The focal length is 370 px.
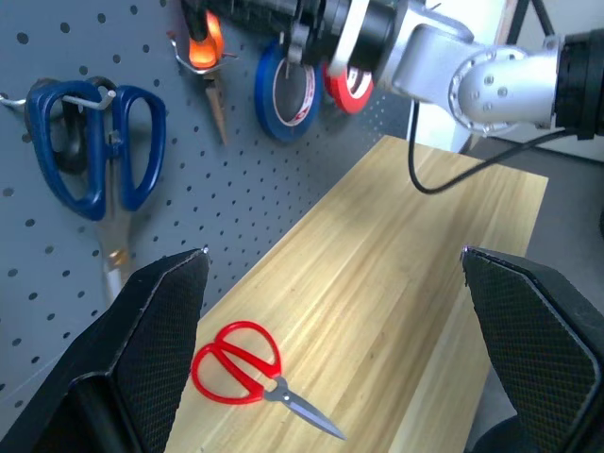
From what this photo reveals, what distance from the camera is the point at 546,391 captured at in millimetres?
69

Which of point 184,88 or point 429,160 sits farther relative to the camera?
point 429,160

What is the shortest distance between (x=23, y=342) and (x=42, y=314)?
21mm

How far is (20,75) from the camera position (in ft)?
0.645

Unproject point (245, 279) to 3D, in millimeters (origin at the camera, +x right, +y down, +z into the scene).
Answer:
(-64, 62, 439)

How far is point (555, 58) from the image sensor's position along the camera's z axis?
0.732 ft

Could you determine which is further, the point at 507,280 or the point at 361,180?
the point at 361,180

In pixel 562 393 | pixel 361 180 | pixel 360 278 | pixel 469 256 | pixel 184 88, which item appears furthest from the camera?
pixel 361 180

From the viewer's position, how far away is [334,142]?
1.743 ft

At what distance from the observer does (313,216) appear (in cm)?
51.5

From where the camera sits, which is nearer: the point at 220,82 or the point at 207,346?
the point at 220,82

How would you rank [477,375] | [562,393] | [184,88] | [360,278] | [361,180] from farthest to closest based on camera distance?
[361,180]
[360,278]
[477,375]
[184,88]
[562,393]

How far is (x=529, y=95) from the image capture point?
230mm

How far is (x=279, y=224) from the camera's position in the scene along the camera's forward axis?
0.483 metres

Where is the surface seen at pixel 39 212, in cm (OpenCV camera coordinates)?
(-16.2, -0.9, 22.8)

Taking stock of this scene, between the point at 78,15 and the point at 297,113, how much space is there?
244mm

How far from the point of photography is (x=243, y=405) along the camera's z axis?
326 mm

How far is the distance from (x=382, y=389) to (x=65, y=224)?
28.7 cm

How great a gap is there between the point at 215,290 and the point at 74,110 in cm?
25.1

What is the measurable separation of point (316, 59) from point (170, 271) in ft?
0.757

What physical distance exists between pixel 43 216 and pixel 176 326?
20.4cm

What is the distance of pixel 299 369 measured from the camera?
1.143 ft

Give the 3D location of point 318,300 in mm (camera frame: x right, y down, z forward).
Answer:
(20, 81, 408)
